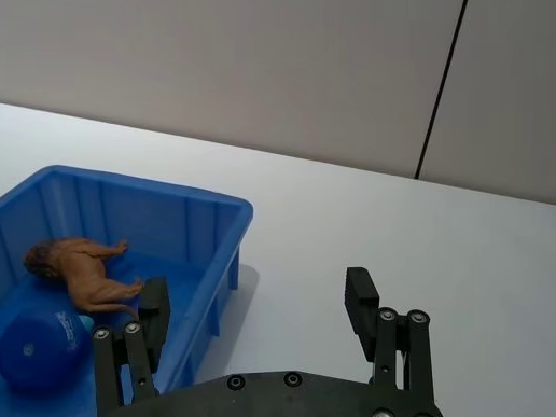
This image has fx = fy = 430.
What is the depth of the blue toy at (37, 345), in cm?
24.9
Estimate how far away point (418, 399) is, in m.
0.096
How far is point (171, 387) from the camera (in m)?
0.193
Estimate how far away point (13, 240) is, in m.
0.313
